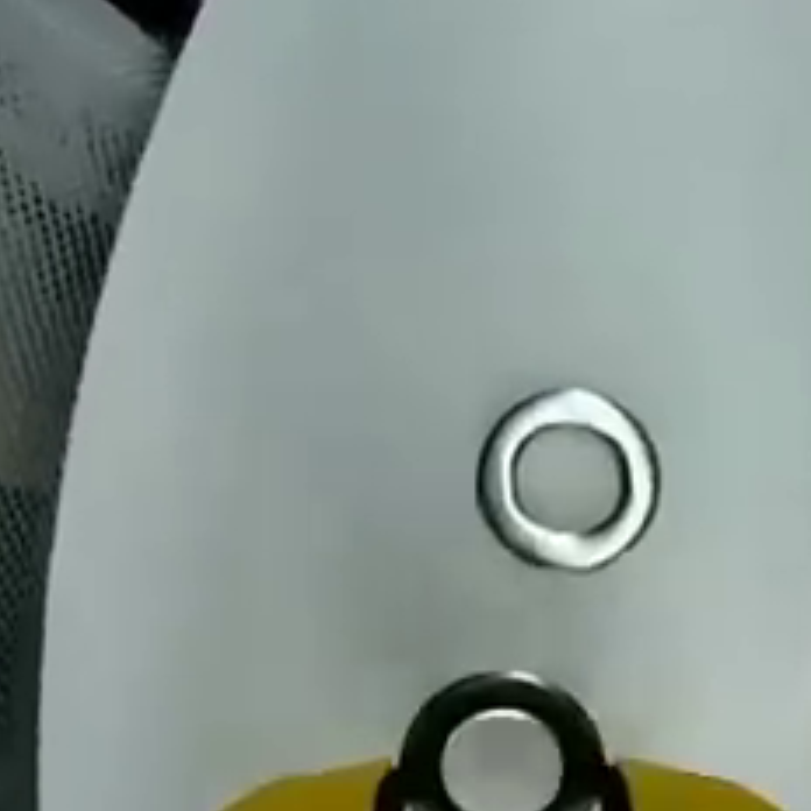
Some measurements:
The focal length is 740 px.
For the small washer seen at (x=571, y=407), the width is 3.6 cm.
